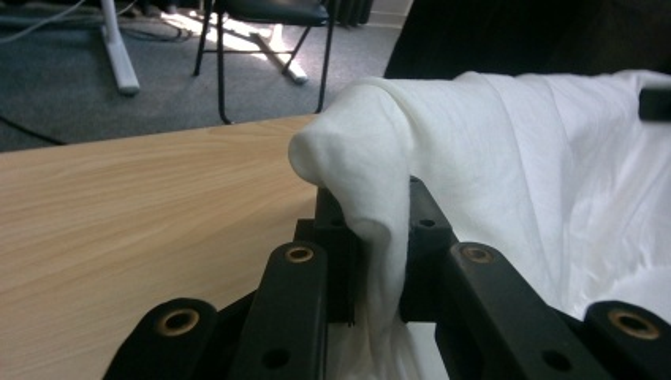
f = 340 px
(1) Estimate depth: the white garment at (380, 149).
Solution: Around 8.8 centimetres.
(2) Give me the depth of the spot at pixel (29, 201).
Solution: It's 25.8 centimetres away.
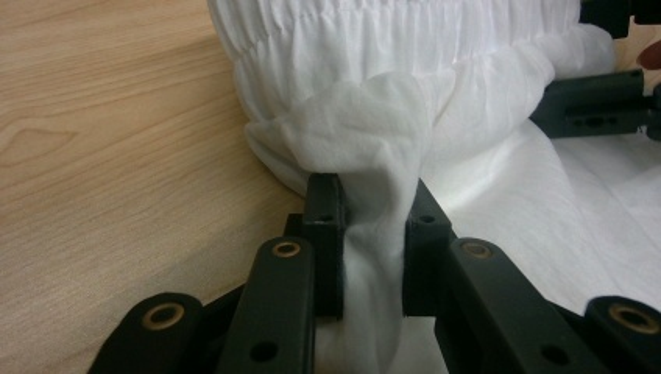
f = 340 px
(3) Estimate depth: the dress at (374, 234).
Solution: Around 8.0 centimetres.
(4) Give me the depth of the spot at pixel (137, 39).
Solution: It's 12.5 centimetres away.
